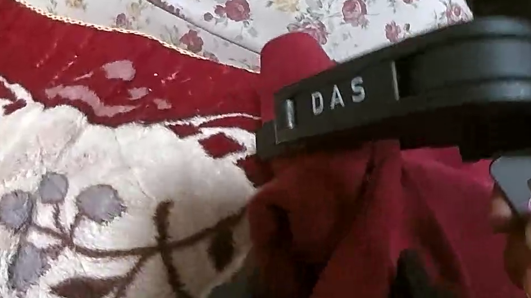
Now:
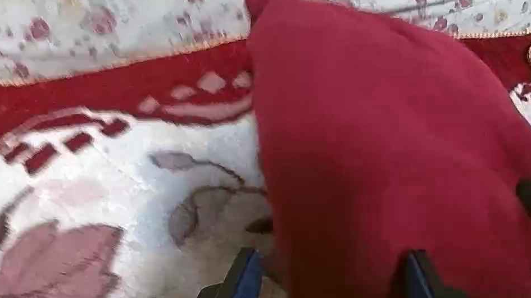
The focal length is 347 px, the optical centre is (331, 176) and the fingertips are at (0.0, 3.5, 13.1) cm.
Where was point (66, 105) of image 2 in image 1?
[253, 106]
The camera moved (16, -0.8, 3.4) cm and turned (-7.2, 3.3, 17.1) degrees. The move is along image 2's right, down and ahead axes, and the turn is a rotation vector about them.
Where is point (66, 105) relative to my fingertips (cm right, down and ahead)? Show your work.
Match in image 1: (253, 106)
Lens distortion: too large to triangulate
Depth by eye ≈ 22.5 cm
Right of the camera ≈ -22.5 cm
Down from the camera ≈ -6.0 cm
Offset = (right, down, depth) − fingertips = (-22.5, -6.0, 22.5) − (0.0, 3.5, 13.1) = (-22.5, -9.5, 9.4) cm
Between the fingers? no
